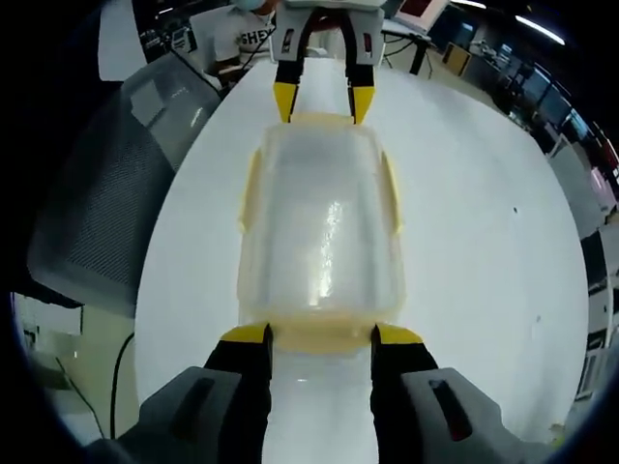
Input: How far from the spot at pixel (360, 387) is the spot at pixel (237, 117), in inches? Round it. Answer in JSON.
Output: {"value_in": 17}
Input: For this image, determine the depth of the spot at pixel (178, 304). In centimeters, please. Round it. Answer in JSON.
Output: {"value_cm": 18}
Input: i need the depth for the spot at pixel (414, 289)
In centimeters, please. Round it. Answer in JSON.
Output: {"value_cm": 19}
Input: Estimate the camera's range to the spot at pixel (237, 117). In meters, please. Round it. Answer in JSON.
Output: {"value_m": 0.30}
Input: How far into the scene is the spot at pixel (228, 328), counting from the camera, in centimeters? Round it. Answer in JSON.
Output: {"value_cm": 17}
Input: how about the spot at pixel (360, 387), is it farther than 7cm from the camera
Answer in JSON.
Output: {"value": true}
